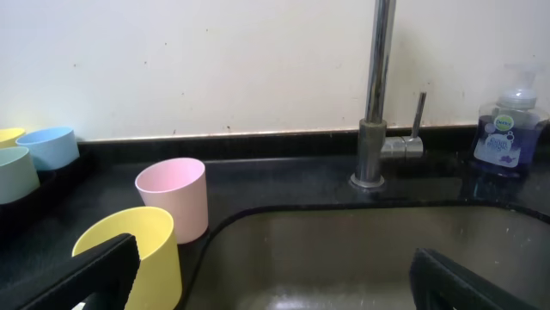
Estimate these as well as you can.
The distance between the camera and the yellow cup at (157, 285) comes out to 23.2 centimeters.
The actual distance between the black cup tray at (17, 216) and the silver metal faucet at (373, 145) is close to 48.9 centimeters.
